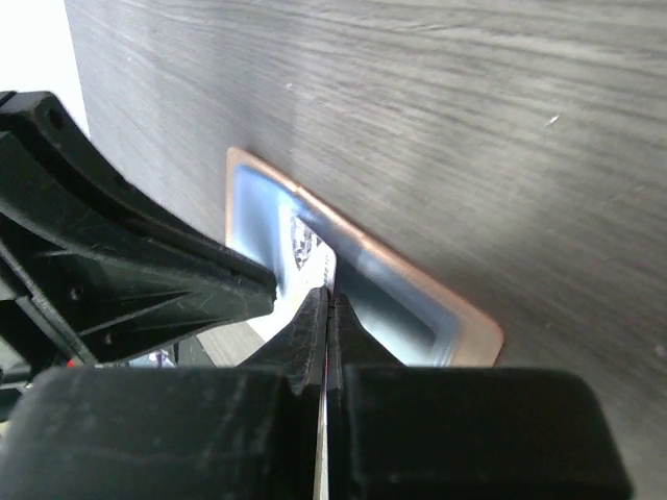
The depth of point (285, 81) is 164 millimetres.
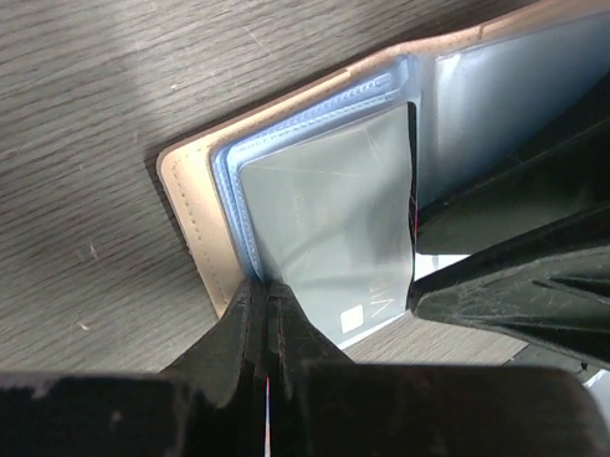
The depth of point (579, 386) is 35 millimetres.
